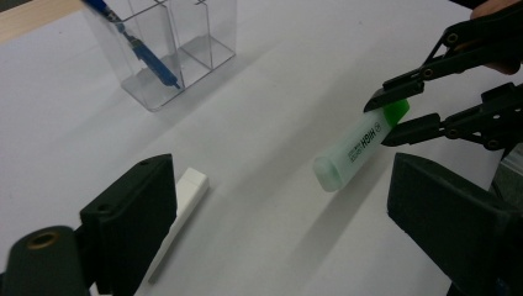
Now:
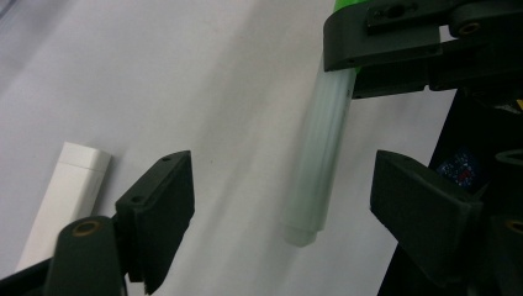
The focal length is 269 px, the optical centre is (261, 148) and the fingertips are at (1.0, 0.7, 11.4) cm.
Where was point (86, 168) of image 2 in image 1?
[197, 185]
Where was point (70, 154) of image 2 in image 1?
[190, 175]
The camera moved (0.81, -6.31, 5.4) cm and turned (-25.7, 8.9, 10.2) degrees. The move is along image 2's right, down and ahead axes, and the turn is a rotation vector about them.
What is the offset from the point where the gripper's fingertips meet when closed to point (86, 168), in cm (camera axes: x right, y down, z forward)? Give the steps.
Same point in image 1: (197, 185)
Lens distortion: small
With the camera's turn undone = (197, 185) rotated by (25.7, -8.9, -10.2) degrees = (144, 77)
Shift in y = 77 - 168 = -91 px
Pixels from centre = 77 - 148 = -71 px
Depth = (focal length * move down - pixels from centre * move ahead) / shift = (269 * (-6.31) - (-71) * 5.4) / (-91) = (-1697.39 - (-383.4)) / (-91) = -1313.99 / (-91) = 14.4 cm
Right of the camera = (x - centre x) * depth / focal length = (86 - 261) * 14.4 / 269 = -9.4 cm
Down from the camera = (y - centre y) * depth / focal length = (168 - 148) * 14.4 / 269 = 1.1 cm
From the fingertips = (right, down, depth) - fingertips = (-9.4, 1.1, 14.4) - (1.0, 0.7, 11.4) = (-10.4, 0.4, 3.0) cm
Is that point where the fingertips would close? no
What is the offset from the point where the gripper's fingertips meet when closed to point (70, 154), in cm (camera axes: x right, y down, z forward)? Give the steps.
Same point in image 1: (190, 175)
Lens distortion: small
With the camera's turn undone = (190, 175) rotated by (25.7, -8.9, -10.2) degrees = (133, 67)
Shift in y = 67 - 154 = -87 px
Pixels from centre = 67 - 148 = -81 px
Depth = (focal length * move down - pixels from centre * move ahead) / shift = (269 * (-6.31) - (-81) * 5.4) / (-87) = (-1697.39 - (-437.4)) / (-87) = -1259.99 / (-87) = 14.5 cm
Right of the camera = (x - centre x) * depth / focal length = (70 - 261) * 14.5 / 269 = -10.3 cm
Down from the camera = (y - centre y) * depth / focal length = (154 - 148) * 14.5 / 269 = 0.3 cm
From the fingertips = (right, down, depth) - fingertips = (-10.3, 0.3, 14.5) - (1.0, 0.7, 11.4) = (-11.3, -0.4, 3.1) cm
Is that point where the fingertips would close? no
